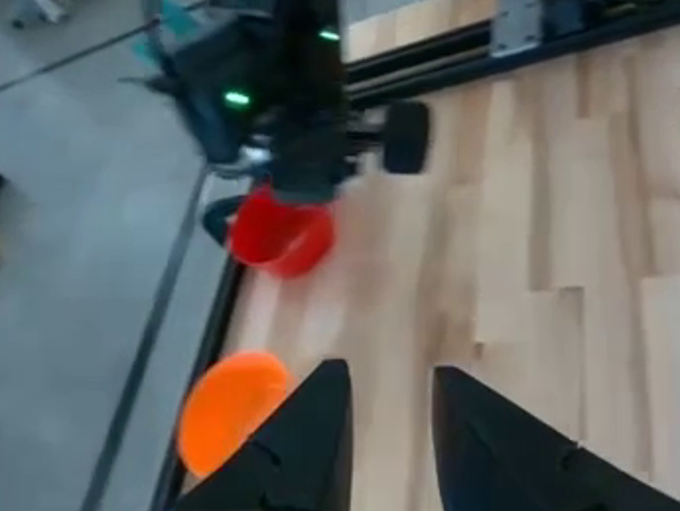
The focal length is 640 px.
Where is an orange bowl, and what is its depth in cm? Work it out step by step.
Location: (239, 393)
Edge pixels: (180, 452), (275, 357)
Size in the image = √((275 − 180)² + (452 − 357)²) = 134 px
True size ≈ 11.8 cm
Depth = focal length × true size ÷ size in the image = 640 × 11.8 ÷ 134 = 56.4 cm
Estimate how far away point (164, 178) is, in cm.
267.3
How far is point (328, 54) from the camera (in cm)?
43.6
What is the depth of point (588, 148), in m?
0.582
